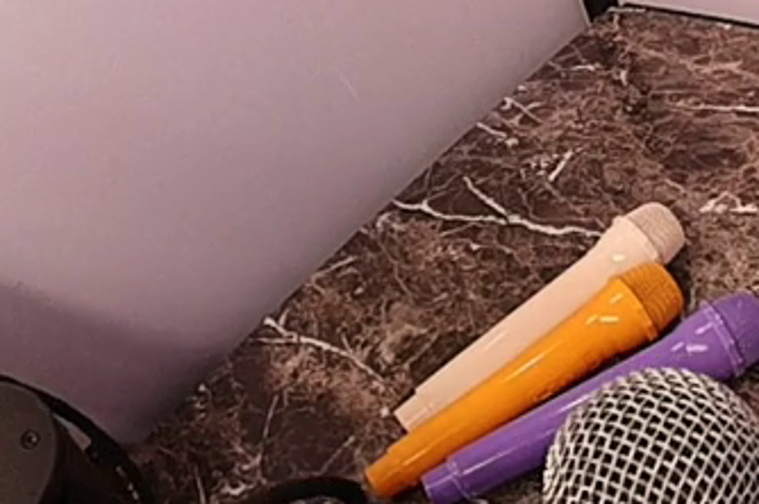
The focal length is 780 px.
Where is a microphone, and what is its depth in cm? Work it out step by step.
Pixel: (644, 237)
Opposite edges: (414, 390), (674, 218)
Span in the image = sqrt((674 - 414)^2 + (390 - 218)^2) = 312 px
Actual span ≈ 21.2 cm
Depth = focal length * actual span / span in the image = 780 * 21.2 / 312 = 53.0 cm
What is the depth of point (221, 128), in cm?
64.1
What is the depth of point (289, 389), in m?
0.610
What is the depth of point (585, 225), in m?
0.604
